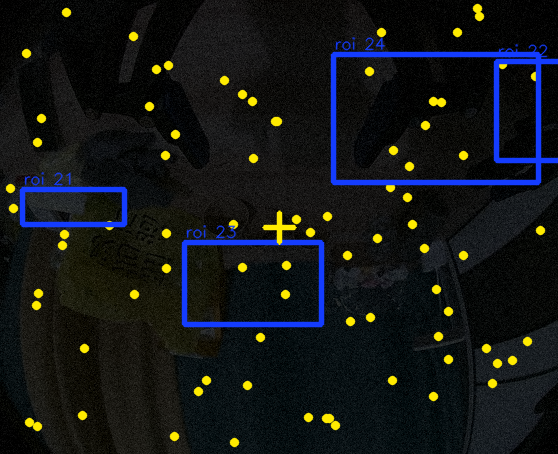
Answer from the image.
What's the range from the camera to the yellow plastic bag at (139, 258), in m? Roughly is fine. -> ~0.30 m
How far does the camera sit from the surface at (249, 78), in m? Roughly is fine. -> ~0.18 m
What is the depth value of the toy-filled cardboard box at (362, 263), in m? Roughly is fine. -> ~0.47 m
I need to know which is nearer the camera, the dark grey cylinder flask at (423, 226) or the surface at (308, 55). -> The surface at (308, 55)
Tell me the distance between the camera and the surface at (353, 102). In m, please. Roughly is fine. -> ~0.20 m
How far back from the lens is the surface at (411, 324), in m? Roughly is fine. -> ~0.47 m
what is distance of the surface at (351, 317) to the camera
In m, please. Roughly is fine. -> ~0.51 m
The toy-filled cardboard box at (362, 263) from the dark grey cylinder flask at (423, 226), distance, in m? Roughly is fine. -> ~0.18 m
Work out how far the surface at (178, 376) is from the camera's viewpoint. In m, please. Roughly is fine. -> ~0.40 m
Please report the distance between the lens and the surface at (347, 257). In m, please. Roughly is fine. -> ~0.48 m
